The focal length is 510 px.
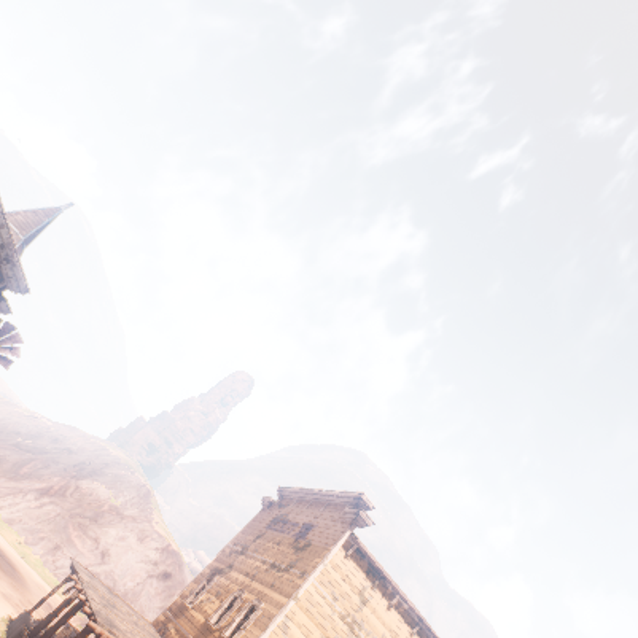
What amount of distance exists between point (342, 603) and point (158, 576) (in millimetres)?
46330

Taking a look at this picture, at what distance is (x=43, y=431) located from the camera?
79835 mm

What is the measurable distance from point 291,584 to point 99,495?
52.2m

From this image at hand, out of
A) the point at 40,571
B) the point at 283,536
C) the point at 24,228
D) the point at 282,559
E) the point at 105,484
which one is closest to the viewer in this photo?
the point at 282,559

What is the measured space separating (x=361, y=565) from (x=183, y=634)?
8.37 meters

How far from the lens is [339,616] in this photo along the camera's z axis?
18.6m

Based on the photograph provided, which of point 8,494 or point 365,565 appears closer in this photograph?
point 365,565

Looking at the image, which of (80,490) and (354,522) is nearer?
(354,522)

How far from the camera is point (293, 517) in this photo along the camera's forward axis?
24476mm

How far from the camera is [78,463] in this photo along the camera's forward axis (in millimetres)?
73628

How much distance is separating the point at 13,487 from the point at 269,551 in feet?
161

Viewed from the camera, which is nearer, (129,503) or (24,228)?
(24,228)

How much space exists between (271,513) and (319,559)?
8091 mm

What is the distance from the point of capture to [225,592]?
2238cm

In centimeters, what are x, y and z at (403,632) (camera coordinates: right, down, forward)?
(353, 1279, 1958)

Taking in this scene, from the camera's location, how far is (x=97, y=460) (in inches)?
2997

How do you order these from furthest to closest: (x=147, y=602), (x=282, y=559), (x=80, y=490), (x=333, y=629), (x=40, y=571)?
(x=80, y=490) → (x=147, y=602) → (x=40, y=571) → (x=282, y=559) → (x=333, y=629)

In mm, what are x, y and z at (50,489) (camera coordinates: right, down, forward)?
(-29906, 19832, 61914)

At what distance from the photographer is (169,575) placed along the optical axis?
5919cm

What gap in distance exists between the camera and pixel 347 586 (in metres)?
19.1

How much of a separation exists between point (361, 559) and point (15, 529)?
157 feet

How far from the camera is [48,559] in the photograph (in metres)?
52.3

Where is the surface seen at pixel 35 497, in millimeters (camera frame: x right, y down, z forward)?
(-30172, 19853, 59419)
